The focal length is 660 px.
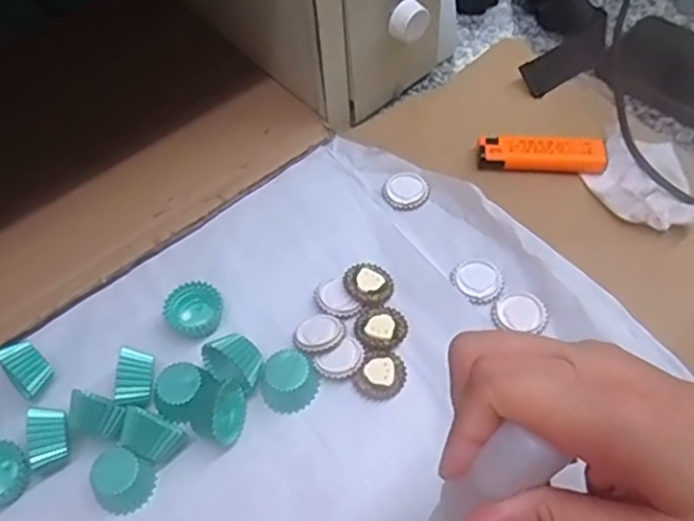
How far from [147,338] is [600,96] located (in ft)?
1.177

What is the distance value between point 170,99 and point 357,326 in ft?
0.932

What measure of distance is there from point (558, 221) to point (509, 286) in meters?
0.070

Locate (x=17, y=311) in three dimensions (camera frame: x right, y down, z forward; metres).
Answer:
(-0.195, 0.030, 0.383)

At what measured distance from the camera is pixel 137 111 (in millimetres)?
535

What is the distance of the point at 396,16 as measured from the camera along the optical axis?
16.64 inches

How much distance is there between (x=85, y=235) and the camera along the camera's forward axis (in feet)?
1.356

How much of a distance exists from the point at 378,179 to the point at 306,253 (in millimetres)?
72

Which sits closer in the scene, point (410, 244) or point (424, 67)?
point (410, 244)

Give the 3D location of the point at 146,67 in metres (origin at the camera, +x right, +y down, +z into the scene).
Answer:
(-0.165, -0.159, 0.537)

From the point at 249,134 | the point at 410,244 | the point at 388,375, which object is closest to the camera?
the point at 388,375

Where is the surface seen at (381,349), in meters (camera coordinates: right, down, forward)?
(0.019, 0.049, 0.364)

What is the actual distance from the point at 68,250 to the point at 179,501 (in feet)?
0.576

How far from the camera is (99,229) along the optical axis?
0.415 metres

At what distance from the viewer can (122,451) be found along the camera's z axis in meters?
0.324

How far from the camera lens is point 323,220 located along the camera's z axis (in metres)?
0.418

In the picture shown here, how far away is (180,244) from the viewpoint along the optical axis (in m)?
0.410

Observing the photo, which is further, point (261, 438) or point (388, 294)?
point (388, 294)

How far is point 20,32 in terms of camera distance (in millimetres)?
514

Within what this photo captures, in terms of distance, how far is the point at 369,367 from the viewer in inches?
14.06

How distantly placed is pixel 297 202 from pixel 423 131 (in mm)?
108

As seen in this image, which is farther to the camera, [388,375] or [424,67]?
[424,67]

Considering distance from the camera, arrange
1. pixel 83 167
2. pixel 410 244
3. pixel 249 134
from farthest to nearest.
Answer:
pixel 83 167
pixel 249 134
pixel 410 244
